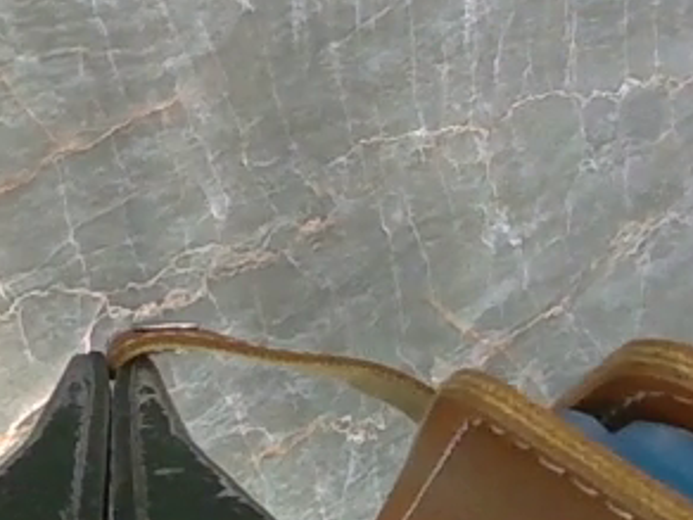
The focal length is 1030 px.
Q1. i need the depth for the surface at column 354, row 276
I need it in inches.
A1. 9.4 in.

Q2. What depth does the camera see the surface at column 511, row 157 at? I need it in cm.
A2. 26.2 cm.

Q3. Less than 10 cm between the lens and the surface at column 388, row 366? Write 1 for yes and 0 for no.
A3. 0

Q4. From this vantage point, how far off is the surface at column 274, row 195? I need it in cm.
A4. 22.1 cm.

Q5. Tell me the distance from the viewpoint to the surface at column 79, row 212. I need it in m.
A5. 0.193 m.

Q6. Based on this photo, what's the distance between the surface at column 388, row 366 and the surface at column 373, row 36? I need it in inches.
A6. 3.0 in.

